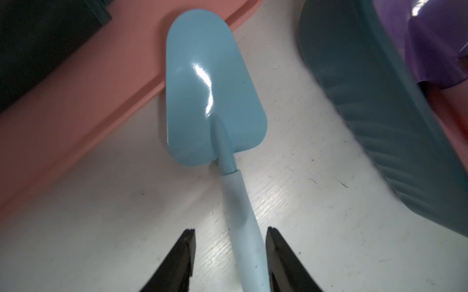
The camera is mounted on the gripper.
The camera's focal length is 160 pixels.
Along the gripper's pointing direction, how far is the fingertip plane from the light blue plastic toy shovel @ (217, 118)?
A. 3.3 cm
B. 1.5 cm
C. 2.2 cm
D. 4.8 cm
D. 4.8 cm
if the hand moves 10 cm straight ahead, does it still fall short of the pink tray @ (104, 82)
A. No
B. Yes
A. No
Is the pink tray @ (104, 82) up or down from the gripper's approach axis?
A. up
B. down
A. up
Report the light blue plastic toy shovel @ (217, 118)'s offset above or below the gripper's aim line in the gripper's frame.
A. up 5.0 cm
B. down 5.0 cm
A. up 5.0 cm
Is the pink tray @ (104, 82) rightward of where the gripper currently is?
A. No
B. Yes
A. No
